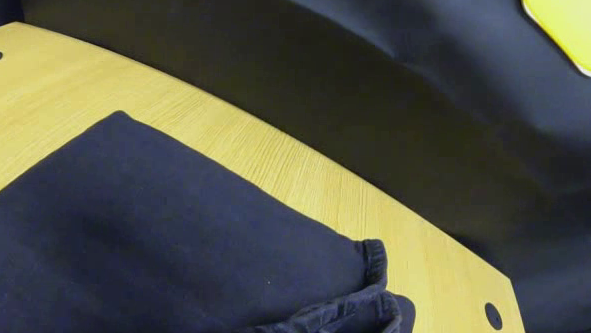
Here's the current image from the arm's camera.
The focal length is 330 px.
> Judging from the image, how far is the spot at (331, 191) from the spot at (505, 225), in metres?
About 0.31 metres.
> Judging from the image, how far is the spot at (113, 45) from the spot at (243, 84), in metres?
About 0.24 metres.
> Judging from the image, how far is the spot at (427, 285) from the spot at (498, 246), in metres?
About 0.21 metres.
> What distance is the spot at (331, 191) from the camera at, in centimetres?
About 41 centimetres.
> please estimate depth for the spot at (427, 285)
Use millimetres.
About 367 millimetres.
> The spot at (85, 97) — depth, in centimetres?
About 34 centimetres.
